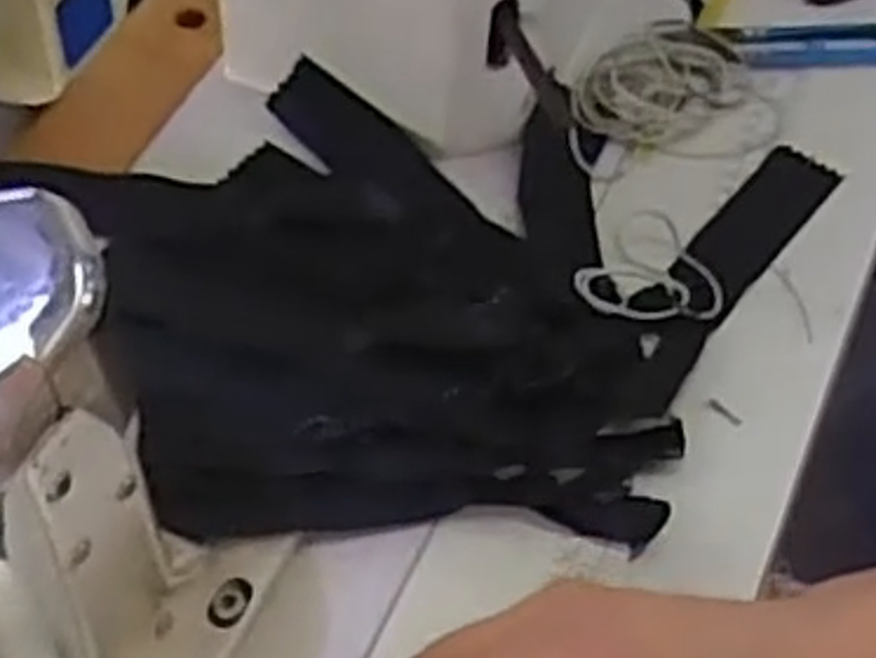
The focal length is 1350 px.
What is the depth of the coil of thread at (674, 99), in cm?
60.9
